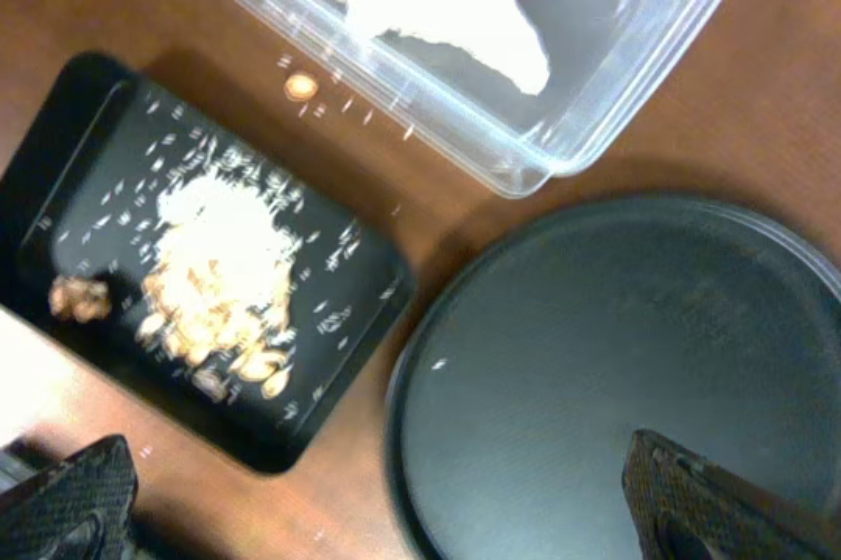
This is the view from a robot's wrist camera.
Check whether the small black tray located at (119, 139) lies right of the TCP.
no
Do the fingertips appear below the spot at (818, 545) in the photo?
no
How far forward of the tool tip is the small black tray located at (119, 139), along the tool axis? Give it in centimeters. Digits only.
30.3
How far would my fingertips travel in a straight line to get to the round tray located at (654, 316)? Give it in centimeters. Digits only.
34.1
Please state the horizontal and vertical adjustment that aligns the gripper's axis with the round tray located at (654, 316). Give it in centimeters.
19.9 to the right / 11.4 down
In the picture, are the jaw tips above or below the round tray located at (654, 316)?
below
